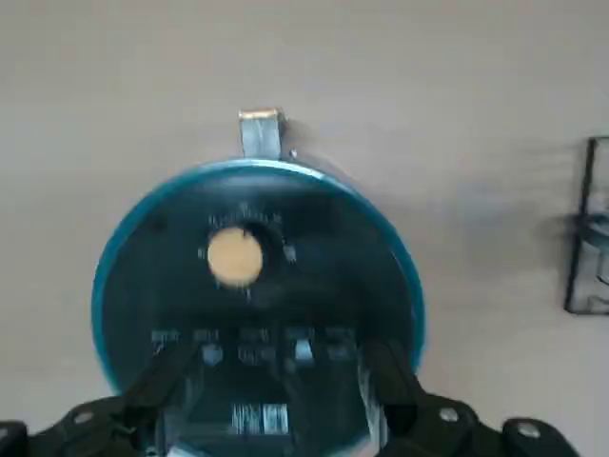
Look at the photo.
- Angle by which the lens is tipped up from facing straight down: 10 degrees
